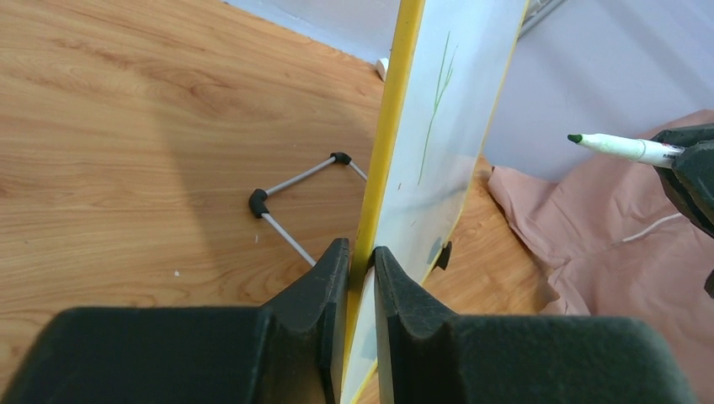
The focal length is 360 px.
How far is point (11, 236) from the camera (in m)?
0.167
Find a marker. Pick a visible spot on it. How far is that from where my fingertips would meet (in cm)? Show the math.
Where the fingertips would meet: pixel (361, 251), depth ≈ 14.9 cm
Marker: pixel (646, 151), depth ≈ 15.4 cm
Forward = object depth - fingertip depth = 15.4 - 14.9 = 0.5 cm
Right of the fingertips ≈ 12.2 cm
Down from the fingertips ≈ -4.2 cm
Straight-line distance = √(forward² + right² + down²) = √(0.5² + 12.2² + (-4.2)²) = 12.9 cm
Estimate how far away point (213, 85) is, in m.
0.321
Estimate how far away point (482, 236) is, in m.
0.566
